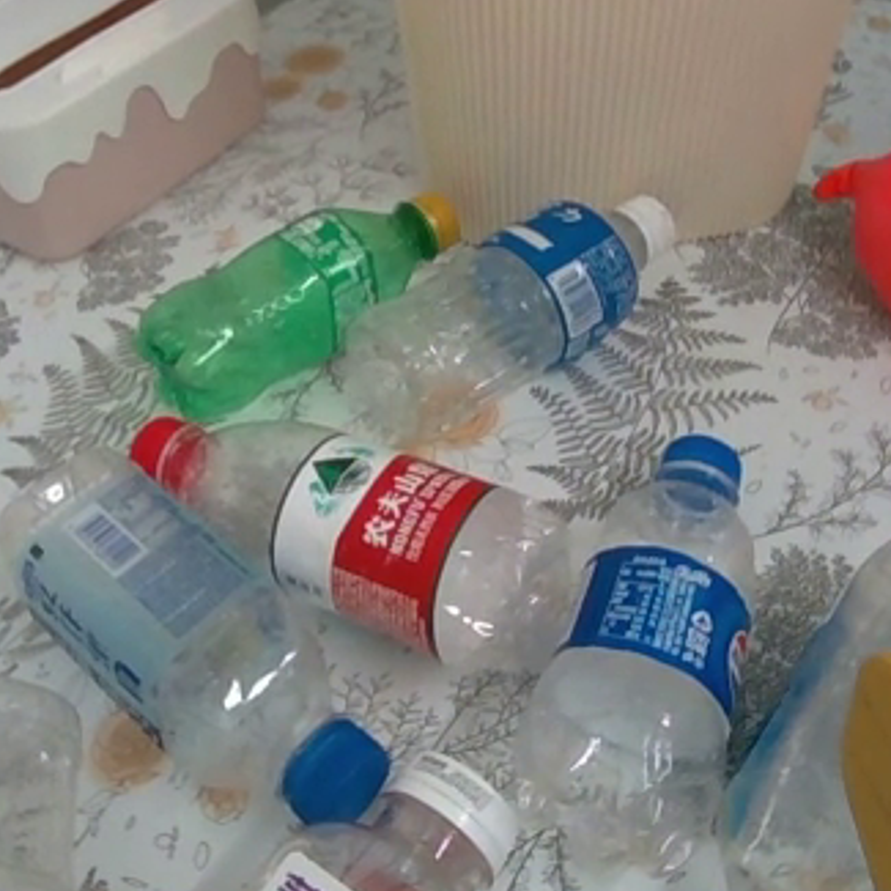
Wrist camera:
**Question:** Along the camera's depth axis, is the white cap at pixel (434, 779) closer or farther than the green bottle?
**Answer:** Closer

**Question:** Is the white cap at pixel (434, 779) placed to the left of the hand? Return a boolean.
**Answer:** False

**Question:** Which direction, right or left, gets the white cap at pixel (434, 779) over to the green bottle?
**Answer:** Left

